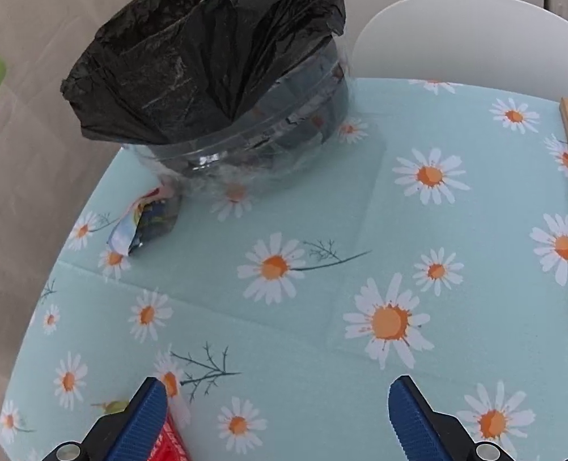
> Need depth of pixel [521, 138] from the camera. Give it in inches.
about 10.8 in
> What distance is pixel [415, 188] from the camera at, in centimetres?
about 28.3 cm
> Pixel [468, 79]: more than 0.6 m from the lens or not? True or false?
false
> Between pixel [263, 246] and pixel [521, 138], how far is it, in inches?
about 10.7 in
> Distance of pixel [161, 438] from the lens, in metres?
about 0.229 m
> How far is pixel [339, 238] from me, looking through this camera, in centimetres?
about 28.2 cm
